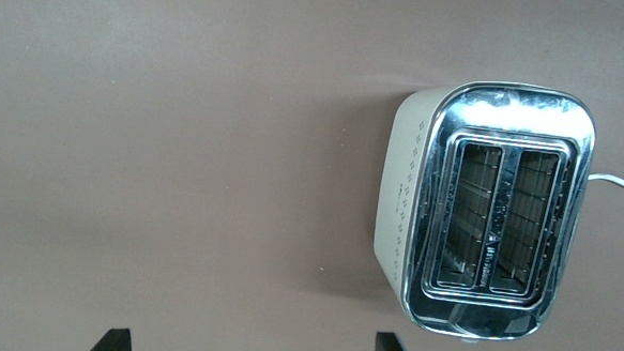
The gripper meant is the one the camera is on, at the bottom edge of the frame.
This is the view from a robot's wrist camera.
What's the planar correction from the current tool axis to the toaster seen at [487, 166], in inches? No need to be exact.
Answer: right 8 inches, up 2 inches
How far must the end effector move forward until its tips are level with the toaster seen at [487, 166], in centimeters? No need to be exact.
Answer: 24 centimeters
